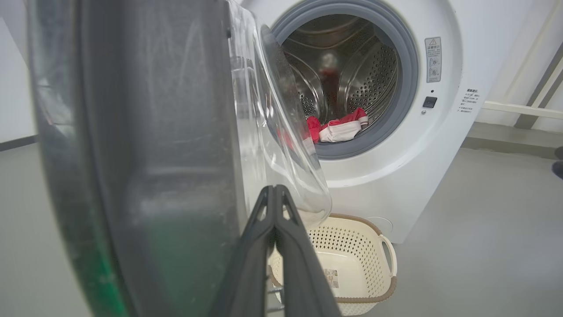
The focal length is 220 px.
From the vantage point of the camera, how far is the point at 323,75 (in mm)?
780

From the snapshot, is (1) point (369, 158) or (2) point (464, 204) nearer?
(1) point (369, 158)

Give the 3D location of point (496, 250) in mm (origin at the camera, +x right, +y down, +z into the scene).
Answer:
(692, 314, 642)

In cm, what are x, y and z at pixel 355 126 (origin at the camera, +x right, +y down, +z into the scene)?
(19.4, -6.7, 55.4)

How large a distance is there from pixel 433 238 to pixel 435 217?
104 mm

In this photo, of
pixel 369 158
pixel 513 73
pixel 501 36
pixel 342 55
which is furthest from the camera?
pixel 513 73

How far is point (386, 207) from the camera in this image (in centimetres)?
57.5

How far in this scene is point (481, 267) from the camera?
1.967 feet

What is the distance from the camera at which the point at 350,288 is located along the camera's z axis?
1.819ft

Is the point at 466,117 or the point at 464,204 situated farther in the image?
the point at 464,204

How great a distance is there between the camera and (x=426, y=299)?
0.534 metres

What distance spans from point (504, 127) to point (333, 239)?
55.90 inches

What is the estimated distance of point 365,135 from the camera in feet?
1.710

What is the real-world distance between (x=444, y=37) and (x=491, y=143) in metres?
1.172

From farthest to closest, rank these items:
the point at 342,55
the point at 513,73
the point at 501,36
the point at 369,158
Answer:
the point at 513,73 > the point at 342,55 > the point at 369,158 > the point at 501,36

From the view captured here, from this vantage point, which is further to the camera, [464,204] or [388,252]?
[464,204]

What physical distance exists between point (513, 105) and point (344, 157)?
136.1 cm

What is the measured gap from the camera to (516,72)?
1075mm

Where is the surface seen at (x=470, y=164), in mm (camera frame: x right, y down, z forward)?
(941, 57, 1022)

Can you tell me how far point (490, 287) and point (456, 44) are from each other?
65.5 centimetres

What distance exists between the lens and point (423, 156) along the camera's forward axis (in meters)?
0.474

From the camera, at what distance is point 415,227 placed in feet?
2.347

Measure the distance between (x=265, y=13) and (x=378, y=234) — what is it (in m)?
0.568
